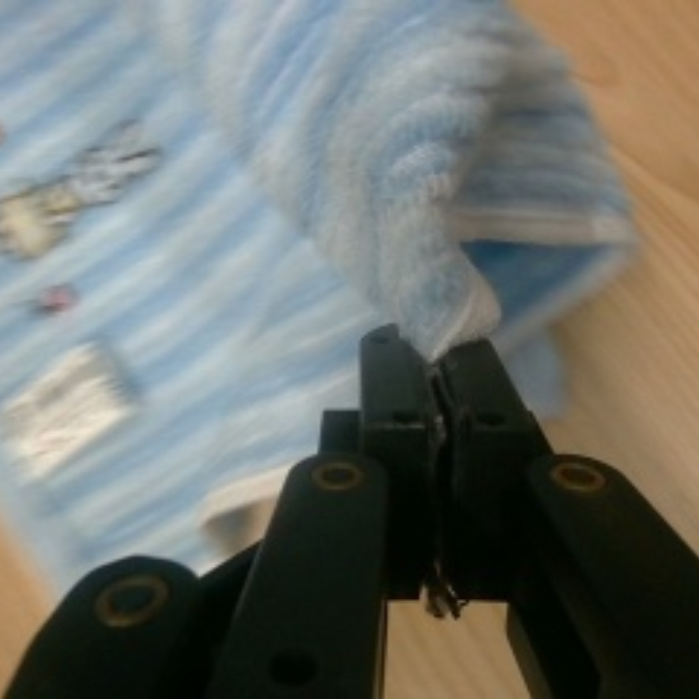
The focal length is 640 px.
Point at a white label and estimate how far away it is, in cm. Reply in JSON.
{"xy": [74, 403], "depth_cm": 20.1}
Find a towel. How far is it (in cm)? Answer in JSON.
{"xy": [155, 190], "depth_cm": 20.7}
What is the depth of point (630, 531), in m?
0.063
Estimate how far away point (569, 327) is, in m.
0.200
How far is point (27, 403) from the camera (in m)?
0.201
